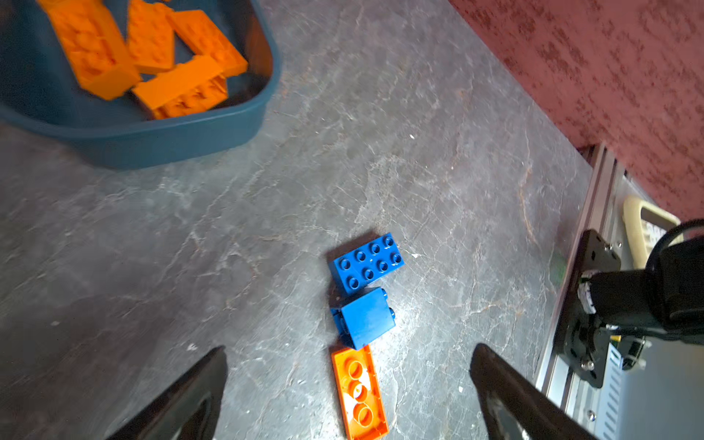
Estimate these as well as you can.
Q: Estimate depth: the orange lego at (353, 364).
A) 4cm
B) 7cm
C) 12cm
D) 20cm
A: D
Q: How far ahead of the fingertips, along the gripper's axis, is the orange brick at (187, 90)?
A) 28cm
B) 15cm
C) 52cm
D) 95cm
A: B
Q: Figure out whether the orange brick at (187, 90) lies left or right of the hand.
A) right
B) left
A: B
Q: Up or down, in the image from the gripper's camera, to point the fingers at the orange lego at (353, 364)?
A) up
B) down
A: B
